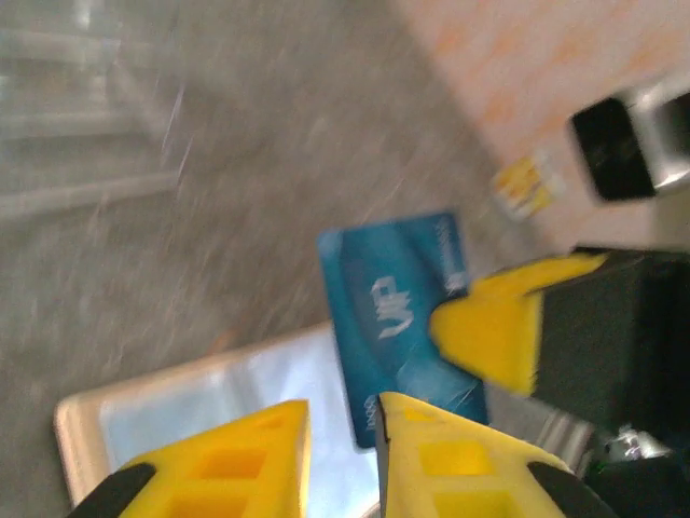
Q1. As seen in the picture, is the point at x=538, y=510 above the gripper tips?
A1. no

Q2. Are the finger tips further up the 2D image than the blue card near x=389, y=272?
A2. no

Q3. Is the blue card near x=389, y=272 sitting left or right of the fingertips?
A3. right

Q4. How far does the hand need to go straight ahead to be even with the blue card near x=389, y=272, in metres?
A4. 0.072

